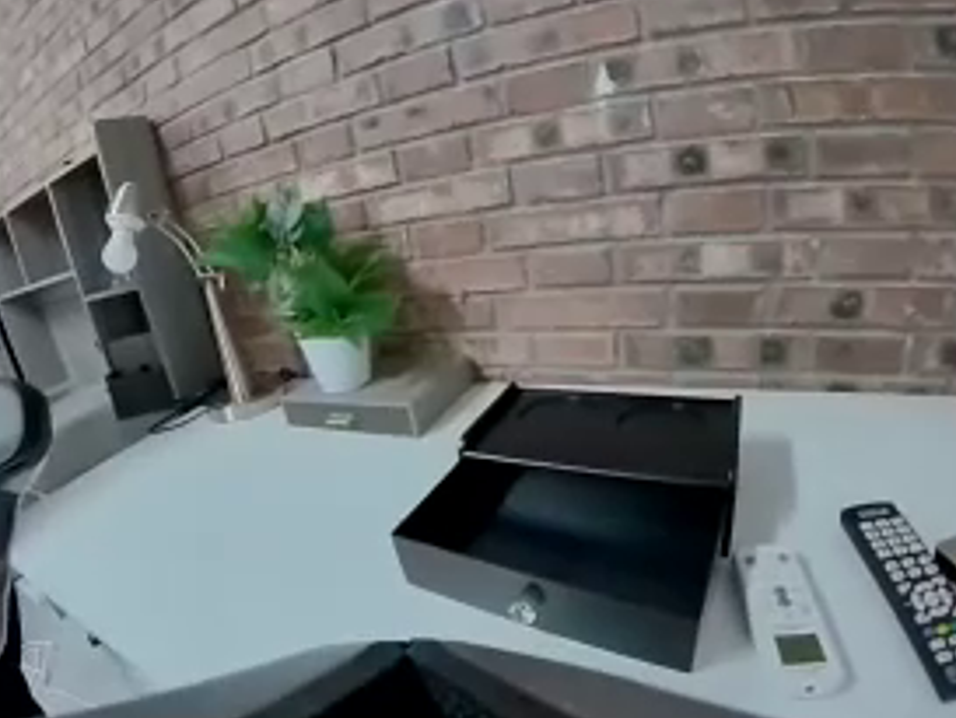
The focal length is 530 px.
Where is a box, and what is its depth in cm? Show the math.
Location: (583, 513)
Opposite edges: (457, 464), (727, 540)
Size in the image = sqrt((727 - 457)^2 + (540 - 464)^2) = 280 px
Actual size: about 24.6 cm
Depth = focal length * actual size / size in the image = 530 * 24.6 / 280 = 46.6 cm
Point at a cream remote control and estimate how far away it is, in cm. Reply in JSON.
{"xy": [793, 639], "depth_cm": 28.7}
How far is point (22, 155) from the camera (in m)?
1.314
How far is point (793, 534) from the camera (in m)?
0.385
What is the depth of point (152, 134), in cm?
97.5
